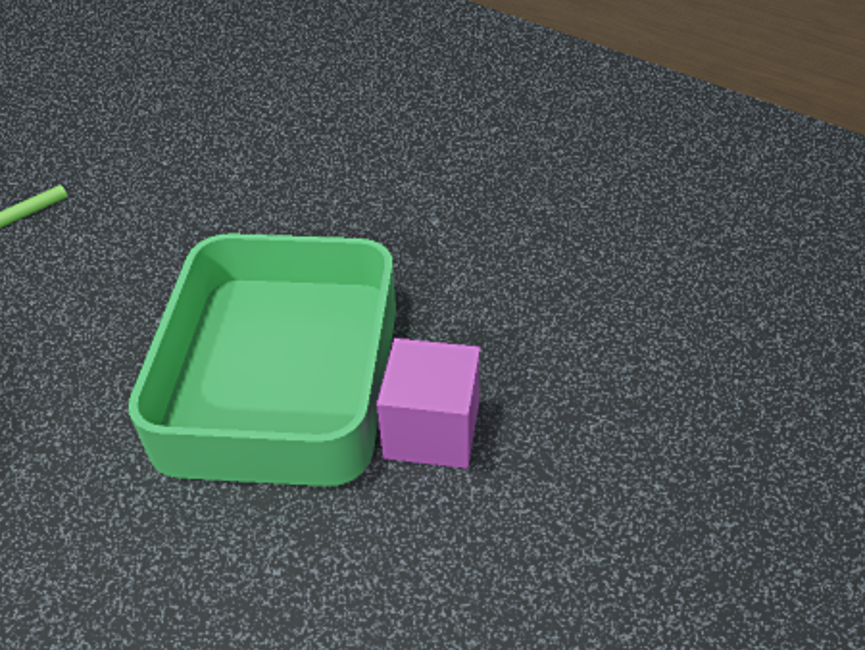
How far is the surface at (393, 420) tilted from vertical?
~0 deg
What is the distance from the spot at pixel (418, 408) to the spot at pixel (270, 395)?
~0.07 m
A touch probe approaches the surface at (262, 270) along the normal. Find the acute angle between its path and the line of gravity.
~89 deg
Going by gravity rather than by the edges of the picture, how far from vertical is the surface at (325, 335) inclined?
~90 deg
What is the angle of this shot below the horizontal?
~46 deg
